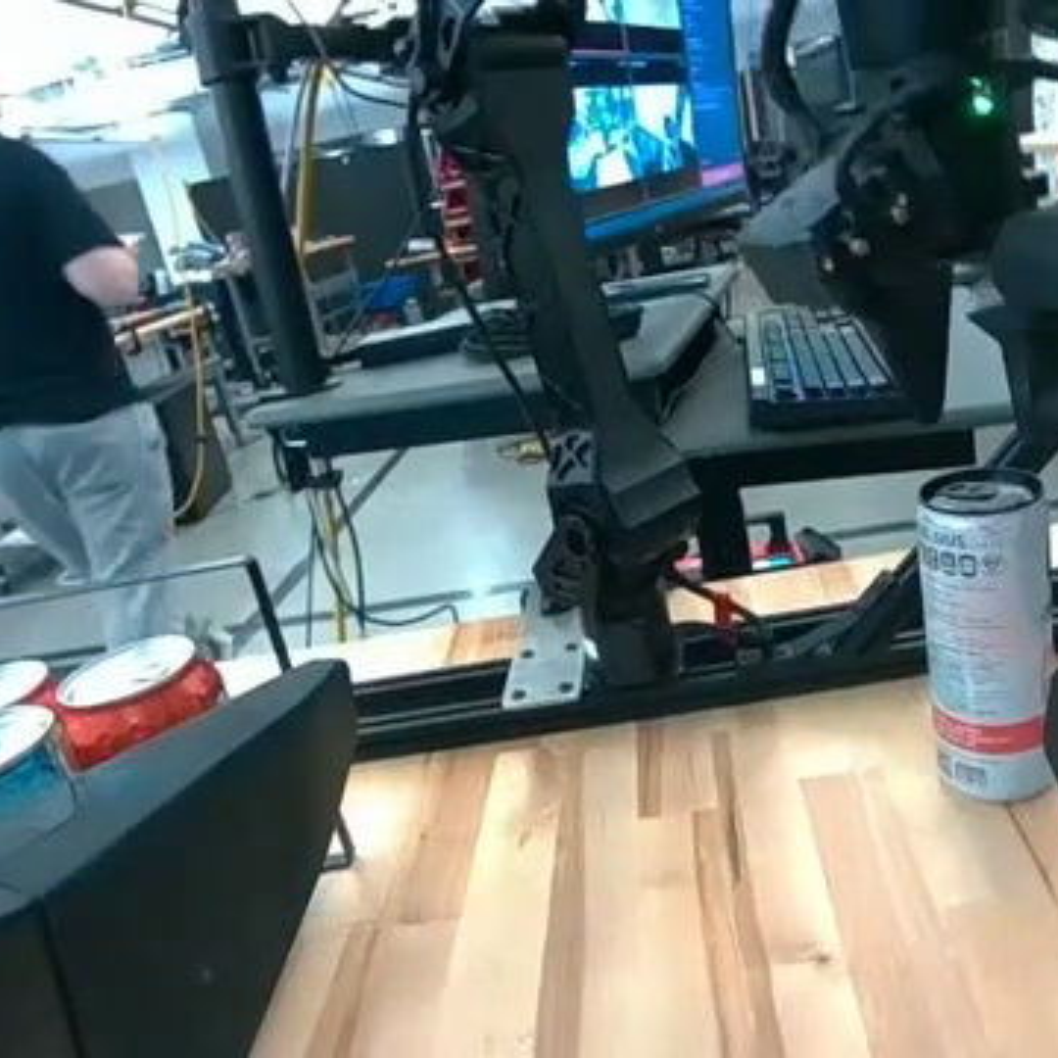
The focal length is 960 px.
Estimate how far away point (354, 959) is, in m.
0.447
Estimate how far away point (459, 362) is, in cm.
104.8
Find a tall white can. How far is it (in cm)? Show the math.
Location: (983, 639)
Edges: (980, 468), (994, 800)
Apparent span = √((994 − 980)² + (800 − 468)²) = 332 px
Physical span ≈ 16.2 cm
Distance = focal length × physical span ÷ apparent span = 960 × 16.2 ÷ 332 = 46.8 cm
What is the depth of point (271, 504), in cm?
408.7
